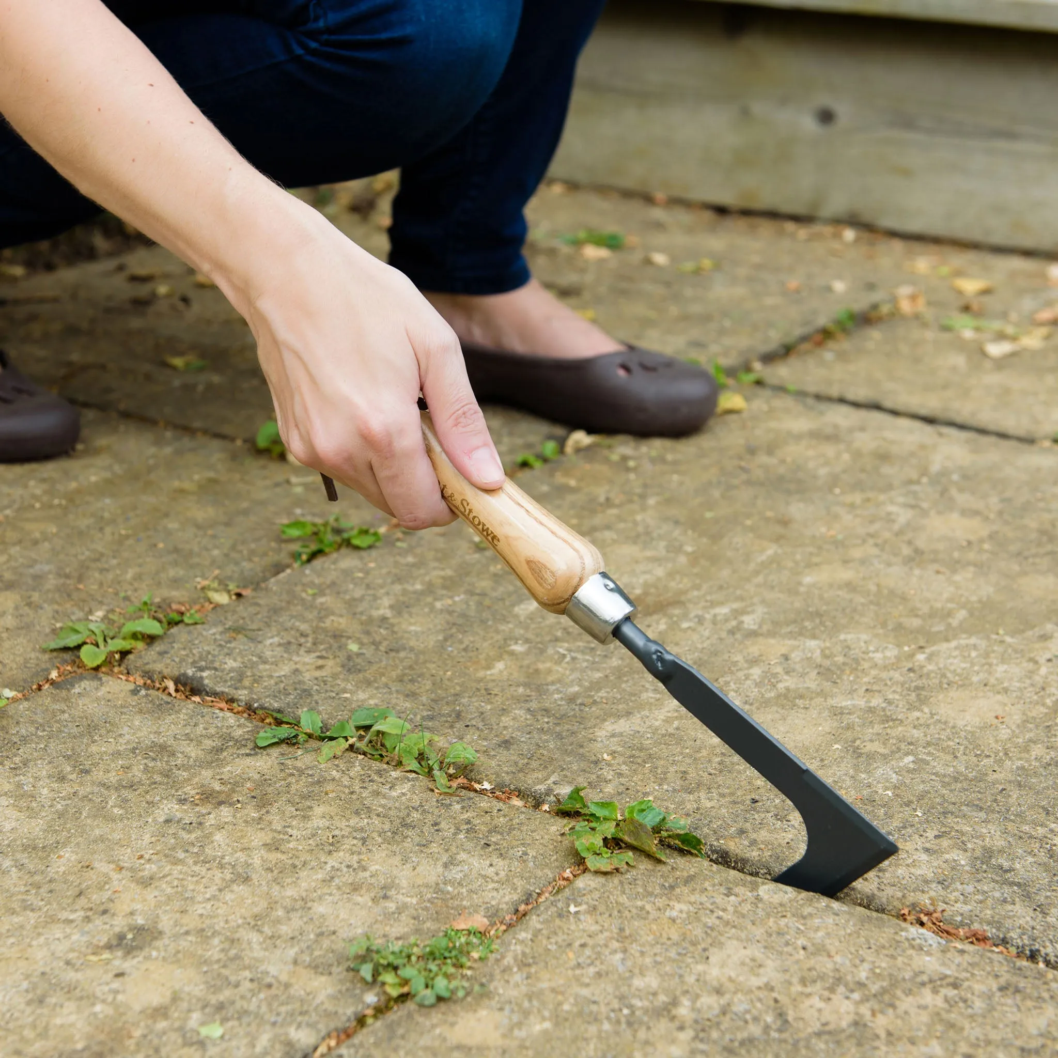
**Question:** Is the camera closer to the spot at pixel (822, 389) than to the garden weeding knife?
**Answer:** no

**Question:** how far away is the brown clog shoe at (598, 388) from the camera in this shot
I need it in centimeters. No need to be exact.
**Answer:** 115

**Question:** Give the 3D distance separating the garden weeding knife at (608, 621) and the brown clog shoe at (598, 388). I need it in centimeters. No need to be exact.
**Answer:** 44

